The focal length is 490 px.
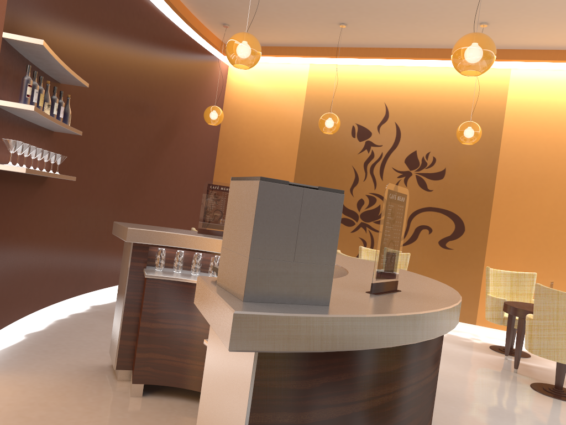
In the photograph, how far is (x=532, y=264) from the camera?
694cm

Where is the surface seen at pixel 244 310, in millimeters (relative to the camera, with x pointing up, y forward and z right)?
(-241, 1211, -96)

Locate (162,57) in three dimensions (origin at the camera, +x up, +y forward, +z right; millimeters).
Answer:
(2148, 6792, -1666)

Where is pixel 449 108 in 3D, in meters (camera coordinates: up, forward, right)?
(1.57, 7.42, 2.52)

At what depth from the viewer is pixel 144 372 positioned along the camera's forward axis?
3.27 m

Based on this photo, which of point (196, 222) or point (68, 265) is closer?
point (68, 265)

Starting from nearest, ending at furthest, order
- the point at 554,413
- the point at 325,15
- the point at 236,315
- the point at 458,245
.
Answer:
the point at 236,315 → the point at 554,413 → the point at 325,15 → the point at 458,245

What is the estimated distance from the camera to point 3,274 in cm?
385

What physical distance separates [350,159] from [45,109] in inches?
197

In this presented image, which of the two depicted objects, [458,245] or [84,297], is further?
[458,245]

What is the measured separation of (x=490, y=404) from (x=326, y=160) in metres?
4.77

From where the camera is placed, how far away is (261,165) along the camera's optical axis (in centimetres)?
844

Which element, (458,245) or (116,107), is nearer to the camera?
(116,107)

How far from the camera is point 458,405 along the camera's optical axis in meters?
3.95

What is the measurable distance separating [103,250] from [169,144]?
204 centimetres

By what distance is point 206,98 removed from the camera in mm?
8193

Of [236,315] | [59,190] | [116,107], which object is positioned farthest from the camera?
[116,107]

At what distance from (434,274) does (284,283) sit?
6478 mm

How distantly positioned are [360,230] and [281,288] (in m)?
6.56

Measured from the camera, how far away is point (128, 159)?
6285 millimetres

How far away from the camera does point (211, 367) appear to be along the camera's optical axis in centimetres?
156

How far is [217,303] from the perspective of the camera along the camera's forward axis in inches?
53.1

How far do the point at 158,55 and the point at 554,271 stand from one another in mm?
6236
